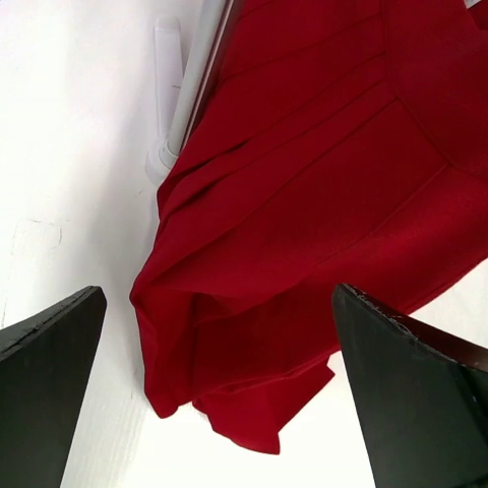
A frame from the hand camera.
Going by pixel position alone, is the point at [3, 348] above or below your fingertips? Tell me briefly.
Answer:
The point at [3, 348] appears below the fingertips in the image.
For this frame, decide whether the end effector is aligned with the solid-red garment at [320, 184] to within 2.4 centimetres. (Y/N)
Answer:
N.
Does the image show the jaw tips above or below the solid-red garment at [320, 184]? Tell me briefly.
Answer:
The jaw tips appear below the solid-red garment at [320, 184] in the image.
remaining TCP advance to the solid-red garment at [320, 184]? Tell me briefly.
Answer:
5.1 centimetres more.
